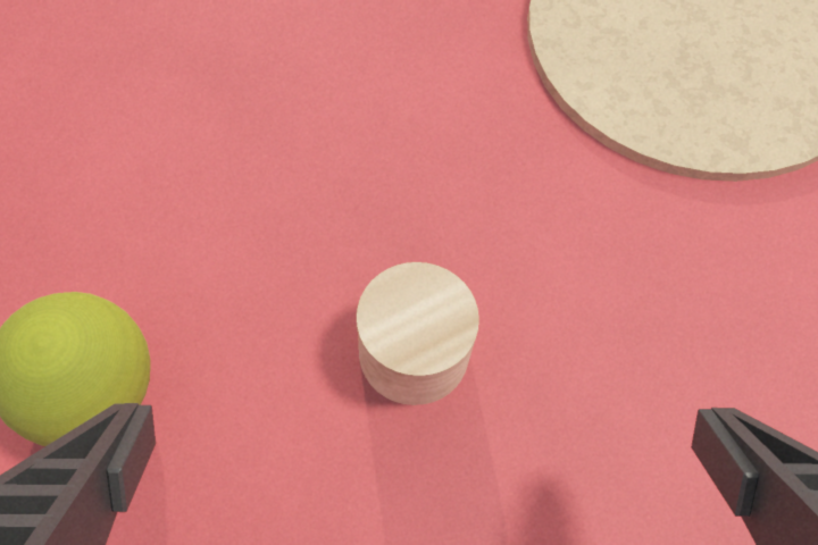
Input: Sideways move to line up with the coaster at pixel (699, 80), please. [mm] Return JSON. Positive means right.
Output: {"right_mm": 81}
Input: How far is the cylinder from my fingertips? [mm] Return JSON.
Output: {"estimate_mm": 36}
Input: Vertical offset of the spot at pixel (291, 214) w.r.t. gripper axis, end-effector frame. [mm] Return JSON. Count down as positive.
Output: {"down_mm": -12}
Input: How much up or down, in end-effector terms, separates the jaws' aim from the coaster? [mm] Return JSON. Count down as positive.
Output: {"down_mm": -43}
Input: Gripper aimed at the spot at pixel (587, 348), within 20 mm? Return JSON.
Output: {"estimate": false}
Input: What lateral offset do the fingertips have to make up to be aligned with the ball? [mm] Return JSON. Positive means right.
Output: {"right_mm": -70}
